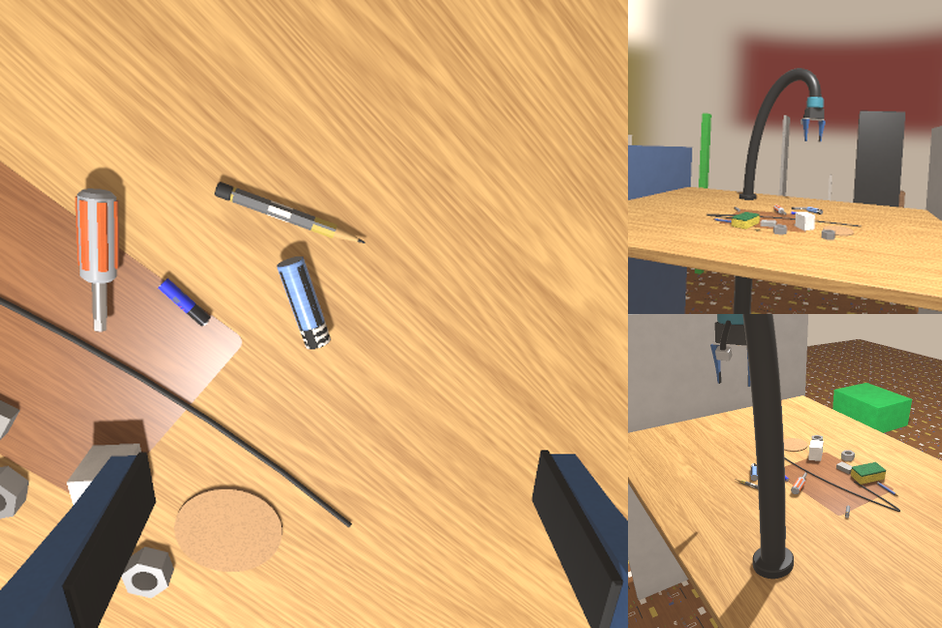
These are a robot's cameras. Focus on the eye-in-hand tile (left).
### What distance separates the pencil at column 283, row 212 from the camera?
~37.3 centimetres

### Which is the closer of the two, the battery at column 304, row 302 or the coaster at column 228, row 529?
the battery

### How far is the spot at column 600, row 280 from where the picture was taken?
~39.3 centimetres

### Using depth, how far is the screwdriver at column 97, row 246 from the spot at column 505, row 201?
~29.5 centimetres

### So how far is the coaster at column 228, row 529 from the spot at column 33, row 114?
~37.6 centimetres

